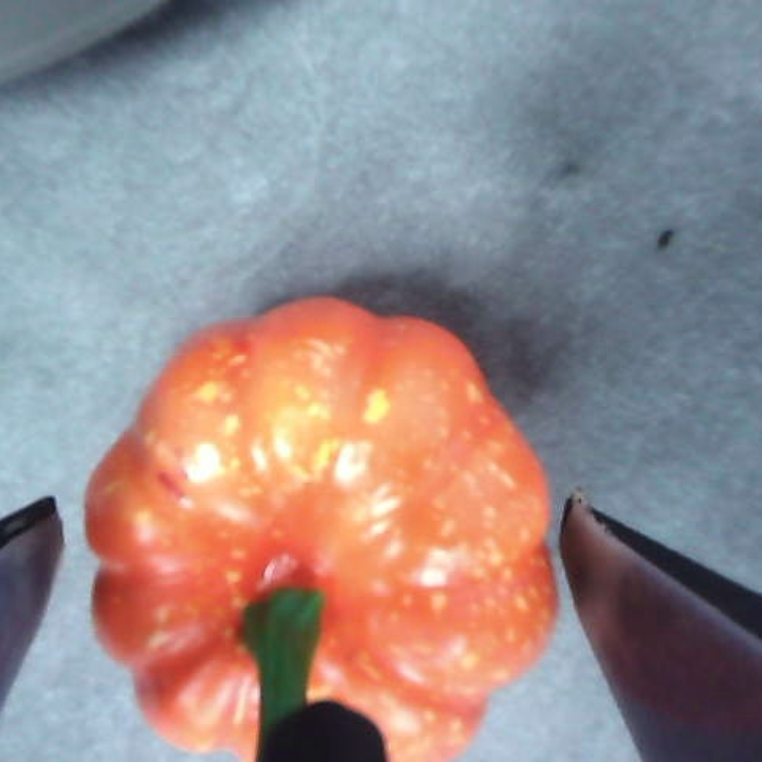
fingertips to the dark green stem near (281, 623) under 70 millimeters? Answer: Yes.
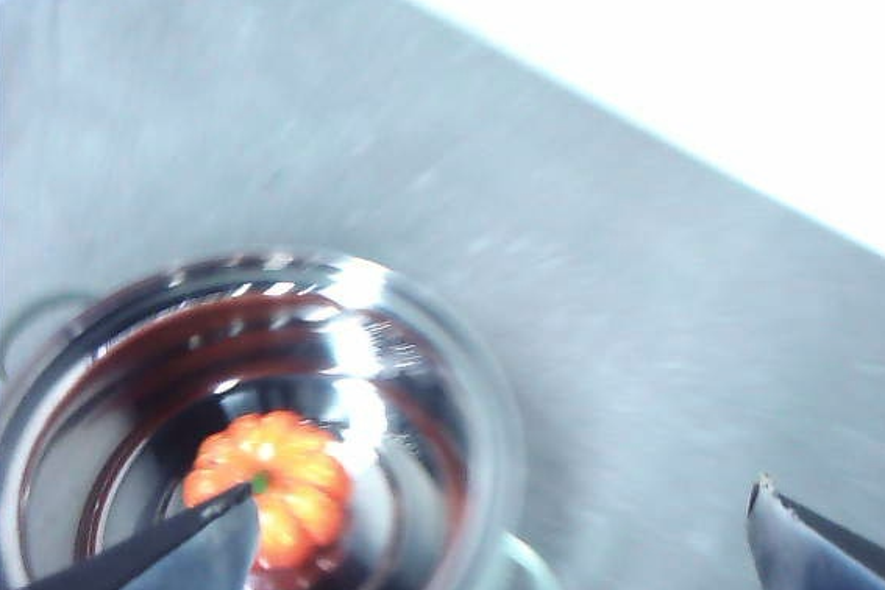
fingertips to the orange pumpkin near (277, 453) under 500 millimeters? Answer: Yes.
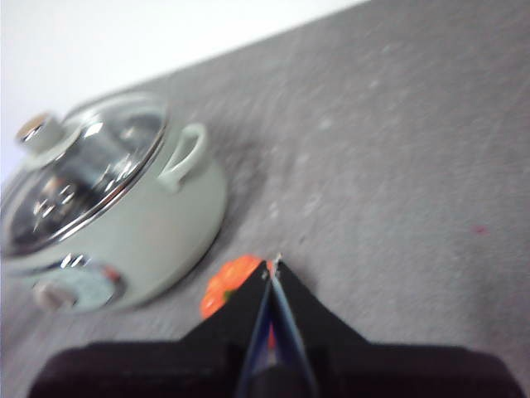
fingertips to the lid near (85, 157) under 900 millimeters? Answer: Yes.
